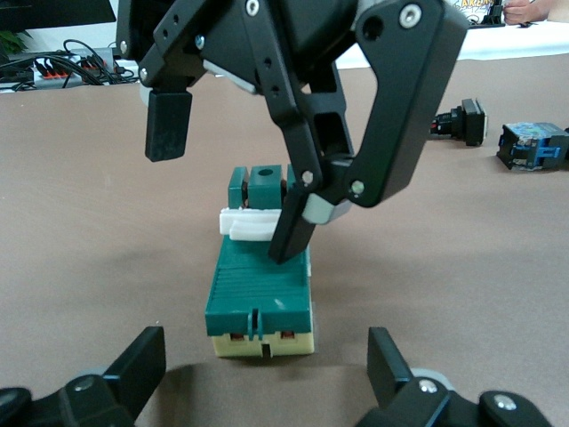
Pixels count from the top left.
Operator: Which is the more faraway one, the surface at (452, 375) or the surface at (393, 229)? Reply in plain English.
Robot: Seen from the camera, of the surface at (452, 375) and the surface at (393, 229) the further one is the surface at (393, 229).
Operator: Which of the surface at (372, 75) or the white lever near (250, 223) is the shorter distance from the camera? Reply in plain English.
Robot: From the camera's viewpoint, the closer of the surface at (372, 75) and the white lever near (250, 223) is the white lever near (250, 223).
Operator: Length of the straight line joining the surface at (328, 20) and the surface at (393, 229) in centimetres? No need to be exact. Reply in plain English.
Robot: As the crow flies, the surface at (328, 20) to the surface at (393, 229) is 15 centimetres.
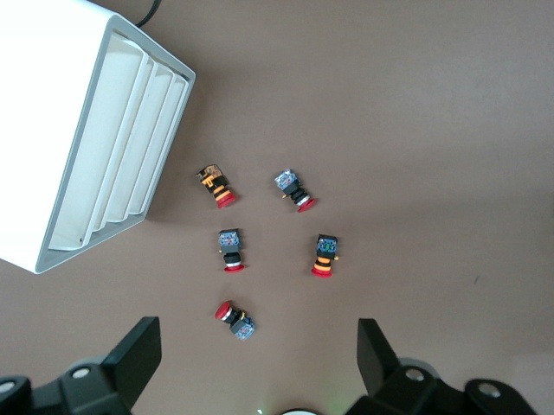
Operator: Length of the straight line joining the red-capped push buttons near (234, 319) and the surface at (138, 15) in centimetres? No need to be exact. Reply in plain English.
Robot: As the crow flies, the red-capped push buttons near (234, 319) to the surface at (138, 15) is 58 centimetres.
